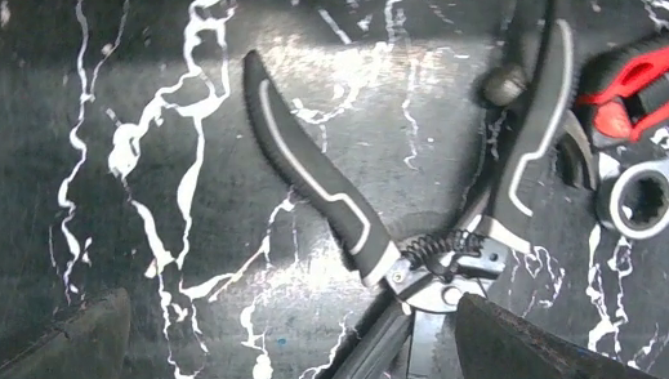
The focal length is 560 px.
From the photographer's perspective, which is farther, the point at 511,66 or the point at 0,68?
the point at 511,66

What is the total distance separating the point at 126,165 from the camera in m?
0.22

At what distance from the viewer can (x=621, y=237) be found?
0.915 feet

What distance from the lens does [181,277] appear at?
0.23 m

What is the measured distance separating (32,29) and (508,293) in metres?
0.23

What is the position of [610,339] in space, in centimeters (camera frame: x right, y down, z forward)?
(14.0, 7.6, 28.4)

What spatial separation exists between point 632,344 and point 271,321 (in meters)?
0.19

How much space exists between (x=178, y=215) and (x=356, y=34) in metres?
0.10

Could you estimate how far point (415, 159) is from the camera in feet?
0.81

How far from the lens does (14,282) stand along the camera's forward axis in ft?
0.69

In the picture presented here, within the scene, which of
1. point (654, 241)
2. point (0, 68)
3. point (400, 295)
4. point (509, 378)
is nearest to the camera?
point (509, 378)

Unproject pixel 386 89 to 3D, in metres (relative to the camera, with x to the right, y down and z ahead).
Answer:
(0.021, -0.041, 0.240)

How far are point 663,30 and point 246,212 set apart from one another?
20.6 cm

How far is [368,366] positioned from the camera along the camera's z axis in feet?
0.80

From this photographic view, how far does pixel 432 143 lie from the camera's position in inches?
9.76

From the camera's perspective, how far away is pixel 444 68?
24.5 cm

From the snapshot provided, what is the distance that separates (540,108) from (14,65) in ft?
0.66

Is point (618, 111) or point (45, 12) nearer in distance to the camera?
point (45, 12)

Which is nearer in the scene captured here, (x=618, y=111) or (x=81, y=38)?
(x=81, y=38)

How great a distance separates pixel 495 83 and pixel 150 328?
0.18m

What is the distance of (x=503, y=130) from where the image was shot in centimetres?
25.6

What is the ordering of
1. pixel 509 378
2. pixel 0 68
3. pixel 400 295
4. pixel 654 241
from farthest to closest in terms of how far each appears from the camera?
1. pixel 654 241
2. pixel 400 295
3. pixel 0 68
4. pixel 509 378

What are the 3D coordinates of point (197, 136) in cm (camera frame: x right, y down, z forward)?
(-5.5, -2.1, 22.3)
